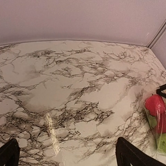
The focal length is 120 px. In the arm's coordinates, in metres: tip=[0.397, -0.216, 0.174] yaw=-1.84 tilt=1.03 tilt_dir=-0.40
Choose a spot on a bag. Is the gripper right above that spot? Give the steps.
Bag: at (161, 124)
Going straight down, the gripper lands at: (51, 151)
Error right in the picture ≈ 0.307 m
Error up in the picture ≈ 0.034 m
Picture right, in the arm's axes = (cos(yaw), sin(yaw)) = (cos(-1.84), sin(-1.84)) = (-0.266, -0.964)
Picture up, in the arm's axes = (-sin(yaw), cos(yaw)) = (0.964, -0.266)
Move = error right × picture right + error up × picture up = 0.307 × (-0.266, -0.964) + 0.034 × (0.964, -0.266) = (-0.049, -0.305) m
Target = tip + move = (0.397, -0.216) + (-0.049, -0.305) = (0.348, -0.521) m
Length of the move = √((-0.049)² + (-0.305)²) = 0.309 m
Lined up (within 0.02 m)? 0.309 ≥ 0.02, so no
